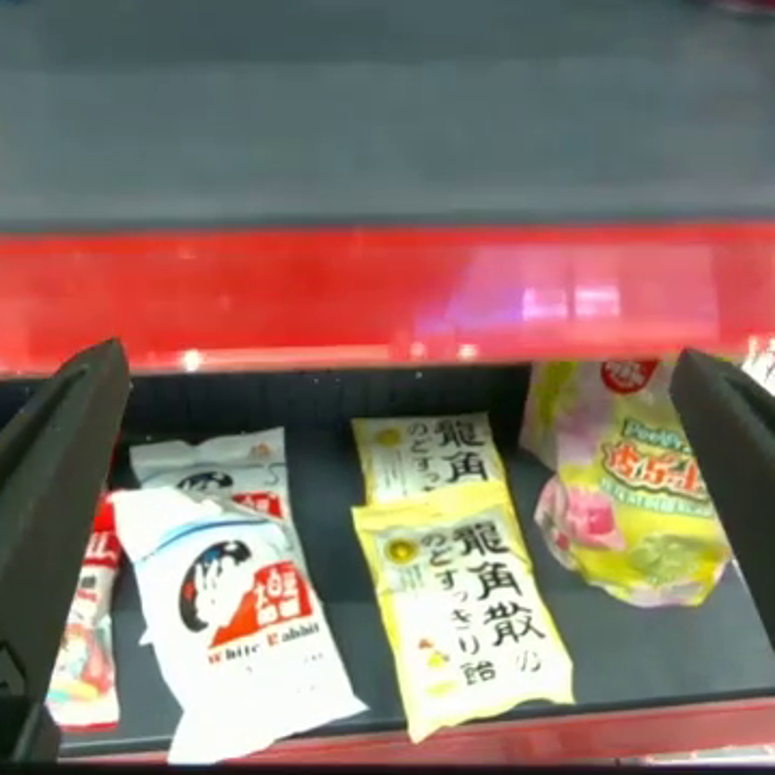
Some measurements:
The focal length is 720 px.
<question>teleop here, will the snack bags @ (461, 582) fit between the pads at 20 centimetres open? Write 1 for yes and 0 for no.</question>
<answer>1</answer>
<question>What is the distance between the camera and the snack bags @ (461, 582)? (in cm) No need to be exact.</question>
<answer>Approx. 54 centimetres</answer>
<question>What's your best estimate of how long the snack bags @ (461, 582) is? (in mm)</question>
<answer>Approx. 180 millimetres</answer>
